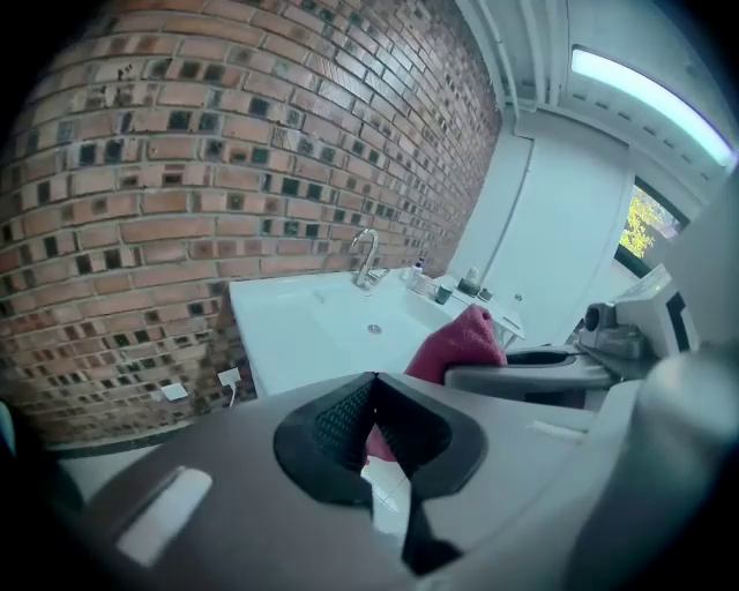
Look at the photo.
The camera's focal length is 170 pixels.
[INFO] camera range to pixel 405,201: 77.5 centimeters
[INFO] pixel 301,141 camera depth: 35.8 centimeters
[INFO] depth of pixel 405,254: 103.0 centimeters
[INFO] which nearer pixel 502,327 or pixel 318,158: pixel 318,158
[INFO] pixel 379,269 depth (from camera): 91.7 centimeters
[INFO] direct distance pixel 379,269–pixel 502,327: 94.9 centimeters
